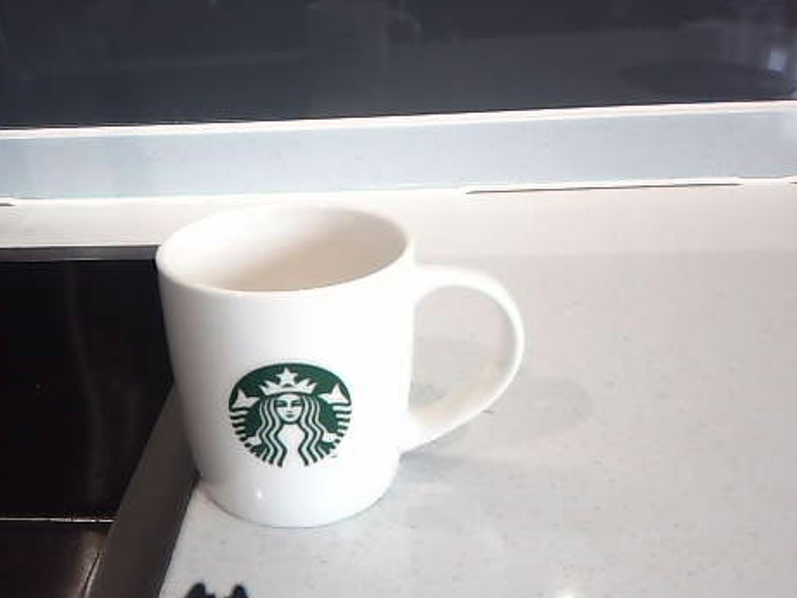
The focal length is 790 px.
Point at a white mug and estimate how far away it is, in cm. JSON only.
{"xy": [295, 359], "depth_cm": 22.2}
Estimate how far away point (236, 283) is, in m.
0.278
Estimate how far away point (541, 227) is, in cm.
51.7
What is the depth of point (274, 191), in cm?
59.8
